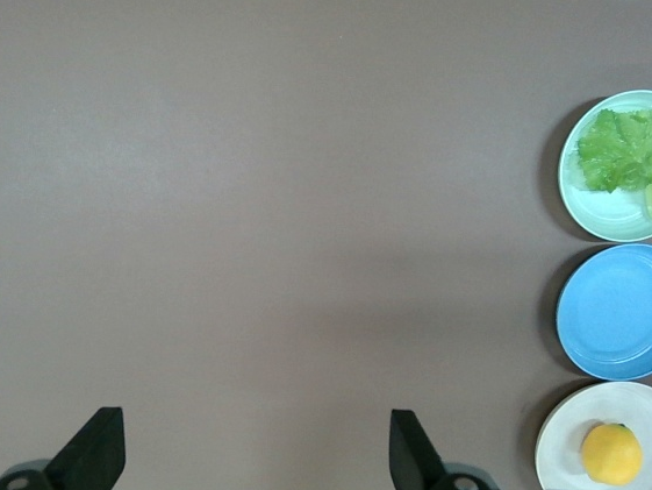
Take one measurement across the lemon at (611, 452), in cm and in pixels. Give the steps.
Physical span ≈ 8.3 cm
Opposite edges: (611, 424), (611, 484)
Apparent span = 484 - 424 = 60 px
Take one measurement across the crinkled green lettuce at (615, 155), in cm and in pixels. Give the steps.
Physical span ≈ 10.2 cm
Opposite edges: (615, 112), (615, 189)
Apparent span = 189 - 112 = 77 px
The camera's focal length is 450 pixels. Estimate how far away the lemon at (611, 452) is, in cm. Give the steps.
Depth = focal length * physical span / apparent span = 450 * 8.3 / 60 = 62.3 cm
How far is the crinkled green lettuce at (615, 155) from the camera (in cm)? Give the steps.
Depth = focal length * physical span / apparent span = 450 * 10.2 / 77 = 59.6 cm
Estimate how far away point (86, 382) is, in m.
0.655
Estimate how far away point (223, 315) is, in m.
0.644
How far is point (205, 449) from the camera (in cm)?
67.4
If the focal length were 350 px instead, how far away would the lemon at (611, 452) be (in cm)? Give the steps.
Depth = focal length * physical span / apparent span = 350 * 8.3 / 60 = 48.4 cm
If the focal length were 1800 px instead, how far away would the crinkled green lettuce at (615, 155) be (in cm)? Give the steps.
Depth = focal length * physical span / apparent span = 1800 * 10.2 / 77 = 238.4 cm
